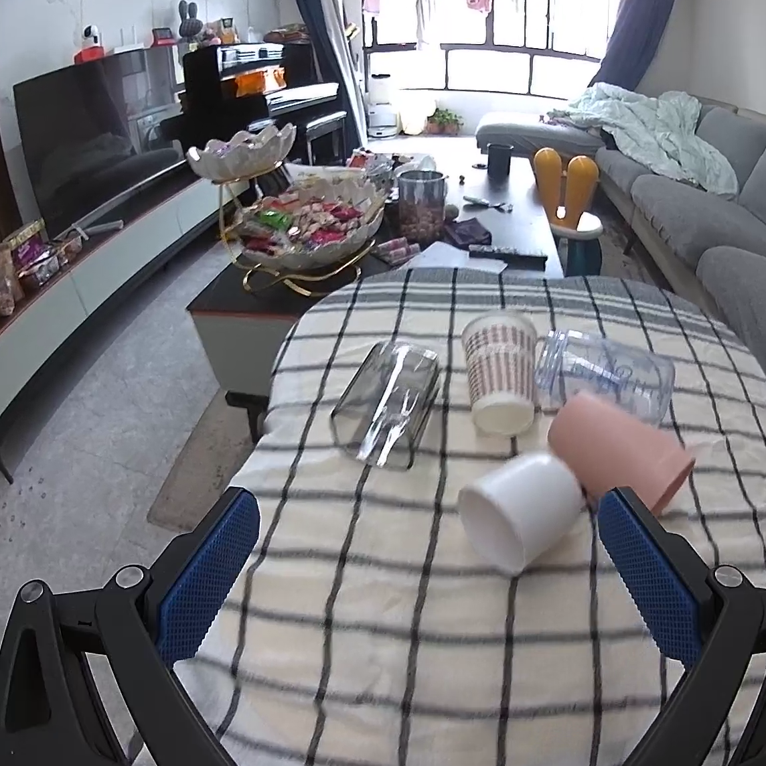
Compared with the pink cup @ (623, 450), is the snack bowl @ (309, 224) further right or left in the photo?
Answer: left
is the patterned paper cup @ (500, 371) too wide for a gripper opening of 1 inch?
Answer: yes
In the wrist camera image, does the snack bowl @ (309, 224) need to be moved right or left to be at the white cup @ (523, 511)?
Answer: right
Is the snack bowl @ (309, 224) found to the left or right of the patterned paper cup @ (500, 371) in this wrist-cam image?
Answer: left
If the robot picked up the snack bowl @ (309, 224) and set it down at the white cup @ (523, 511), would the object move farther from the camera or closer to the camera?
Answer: closer
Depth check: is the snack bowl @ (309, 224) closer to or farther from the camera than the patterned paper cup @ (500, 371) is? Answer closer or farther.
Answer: farther
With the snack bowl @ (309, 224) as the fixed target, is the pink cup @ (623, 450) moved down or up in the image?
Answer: up
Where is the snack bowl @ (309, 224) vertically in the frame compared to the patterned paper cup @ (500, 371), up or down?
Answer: up
